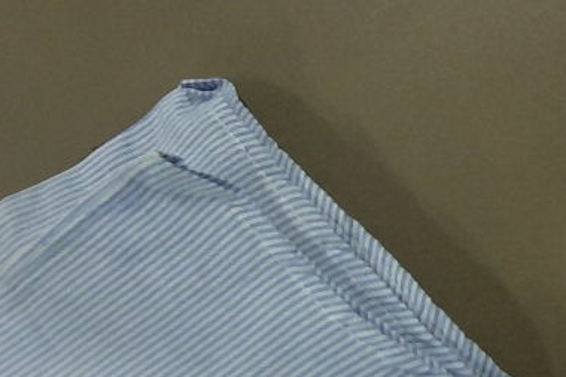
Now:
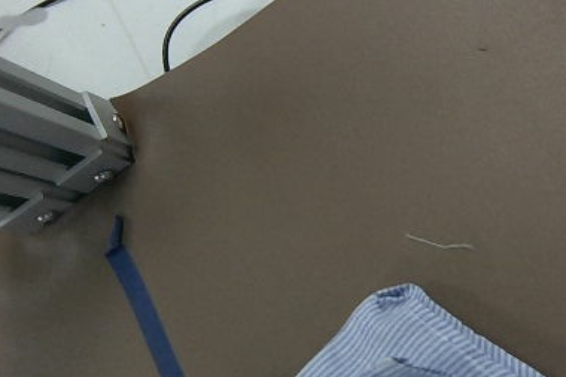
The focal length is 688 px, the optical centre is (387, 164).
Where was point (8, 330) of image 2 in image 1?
out of view
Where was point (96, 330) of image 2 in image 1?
out of view
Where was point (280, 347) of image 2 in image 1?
out of view
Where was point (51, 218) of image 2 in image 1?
out of view
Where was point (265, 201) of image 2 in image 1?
out of view
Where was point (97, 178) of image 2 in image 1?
out of view
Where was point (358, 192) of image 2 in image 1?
out of view
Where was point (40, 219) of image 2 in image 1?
out of view
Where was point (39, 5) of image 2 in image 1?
out of view
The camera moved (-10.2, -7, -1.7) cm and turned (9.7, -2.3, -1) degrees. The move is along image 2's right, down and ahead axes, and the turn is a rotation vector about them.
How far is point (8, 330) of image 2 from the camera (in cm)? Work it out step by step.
Same point in image 1: out of view, so can't triangulate
Depth ≈ 31.9 cm
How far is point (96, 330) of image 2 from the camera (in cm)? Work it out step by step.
Same point in image 1: out of view, so can't triangulate
Depth ≈ 30.7 cm
